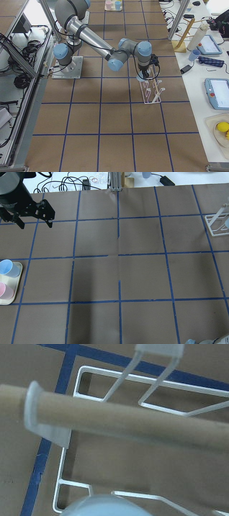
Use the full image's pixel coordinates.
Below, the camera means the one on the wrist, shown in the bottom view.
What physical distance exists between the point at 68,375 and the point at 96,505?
0.203m

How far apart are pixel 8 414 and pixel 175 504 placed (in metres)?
0.205

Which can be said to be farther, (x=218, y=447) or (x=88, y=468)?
(x=88, y=468)

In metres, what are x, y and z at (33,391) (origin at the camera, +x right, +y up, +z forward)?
(-0.032, 0.015, 0.130)

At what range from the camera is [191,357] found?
0.315m

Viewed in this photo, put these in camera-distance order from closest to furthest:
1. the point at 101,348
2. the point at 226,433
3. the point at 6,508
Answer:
the point at 226,433, the point at 6,508, the point at 101,348

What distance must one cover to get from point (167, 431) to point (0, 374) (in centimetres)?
22.4

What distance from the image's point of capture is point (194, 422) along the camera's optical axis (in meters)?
0.132

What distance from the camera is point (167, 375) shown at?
1.025ft

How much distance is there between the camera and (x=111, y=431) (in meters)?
0.132

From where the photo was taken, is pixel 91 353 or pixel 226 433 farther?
pixel 91 353

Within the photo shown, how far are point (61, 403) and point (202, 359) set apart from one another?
0.216 meters

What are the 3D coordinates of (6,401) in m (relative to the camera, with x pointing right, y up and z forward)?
(-0.043, 0.012, 0.131)

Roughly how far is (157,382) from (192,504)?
11.4cm

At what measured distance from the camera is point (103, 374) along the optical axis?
0.308 meters

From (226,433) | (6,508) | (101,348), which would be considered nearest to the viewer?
(226,433)

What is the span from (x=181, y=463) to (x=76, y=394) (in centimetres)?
11.2

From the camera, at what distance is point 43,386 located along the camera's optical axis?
30.8cm

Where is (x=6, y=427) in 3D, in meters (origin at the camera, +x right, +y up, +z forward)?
(-0.100, 0.002, 0.302)

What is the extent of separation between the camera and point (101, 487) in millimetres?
298

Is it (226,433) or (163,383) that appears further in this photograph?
(163,383)

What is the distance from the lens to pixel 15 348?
31.1 centimetres

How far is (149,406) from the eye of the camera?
1.005 feet
